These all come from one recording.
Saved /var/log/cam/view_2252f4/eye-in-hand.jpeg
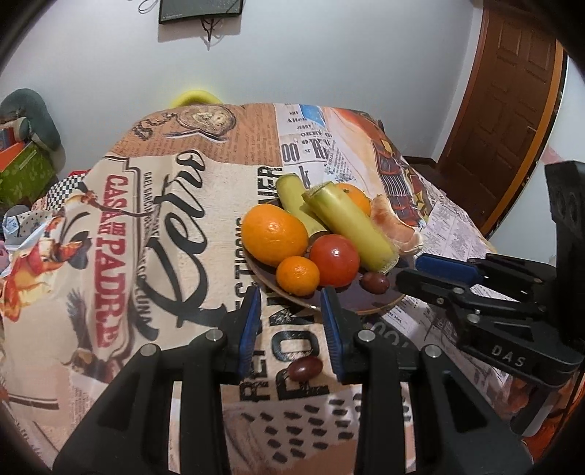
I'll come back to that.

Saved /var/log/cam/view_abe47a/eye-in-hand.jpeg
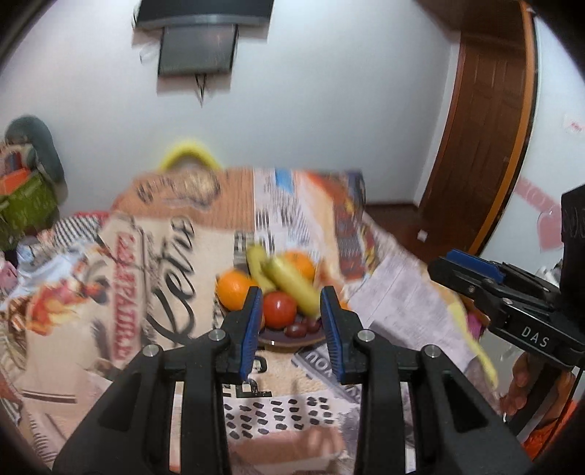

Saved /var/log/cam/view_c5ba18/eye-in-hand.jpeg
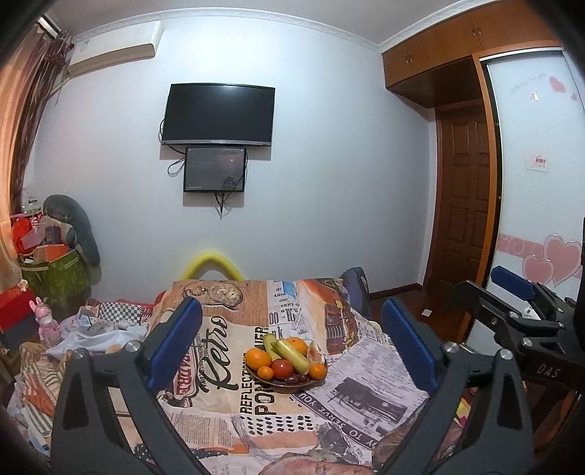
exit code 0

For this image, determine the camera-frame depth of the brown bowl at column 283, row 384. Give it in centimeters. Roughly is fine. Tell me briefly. Approximately 40 centimetres.
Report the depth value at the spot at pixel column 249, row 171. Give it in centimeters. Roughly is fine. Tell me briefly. 143 centimetres, roughly.
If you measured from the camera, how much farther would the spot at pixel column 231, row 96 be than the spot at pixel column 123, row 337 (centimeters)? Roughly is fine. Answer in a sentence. It's 70 centimetres farther away.
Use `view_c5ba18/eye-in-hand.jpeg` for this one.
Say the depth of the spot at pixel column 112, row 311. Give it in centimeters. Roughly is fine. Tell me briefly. Approximately 70 centimetres.
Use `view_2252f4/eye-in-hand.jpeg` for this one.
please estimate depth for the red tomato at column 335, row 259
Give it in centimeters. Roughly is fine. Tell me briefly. Close to 18 centimetres.
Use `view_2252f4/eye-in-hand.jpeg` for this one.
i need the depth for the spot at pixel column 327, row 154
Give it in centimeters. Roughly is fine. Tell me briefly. Roughly 39 centimetres from the viewpoint.
